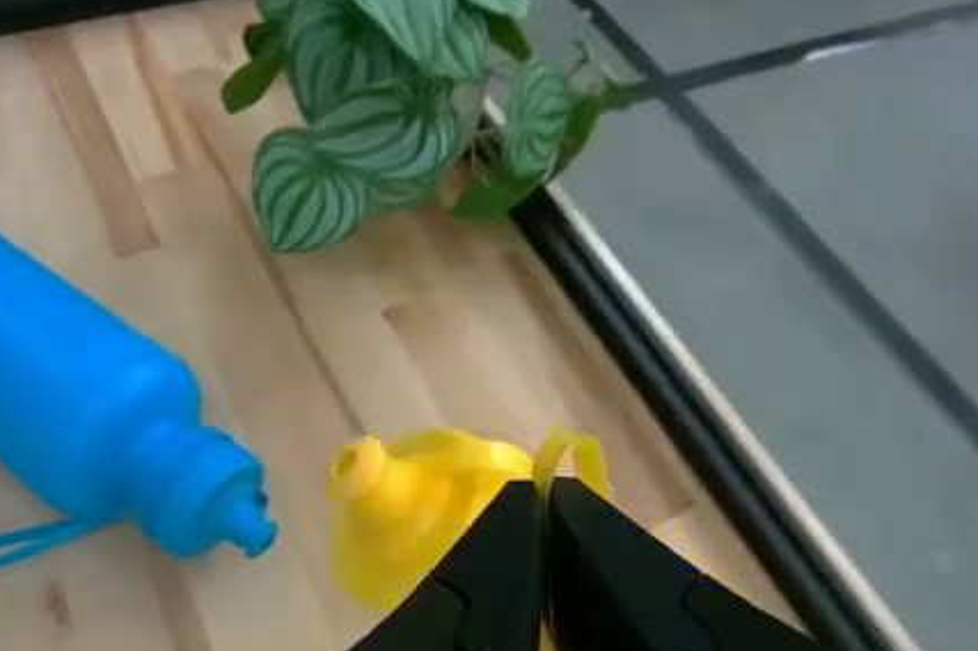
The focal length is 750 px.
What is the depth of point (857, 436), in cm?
144.8
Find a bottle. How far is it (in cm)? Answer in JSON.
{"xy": [14, 354], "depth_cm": 27.7}
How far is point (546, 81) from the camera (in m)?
0.370
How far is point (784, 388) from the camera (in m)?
1.483
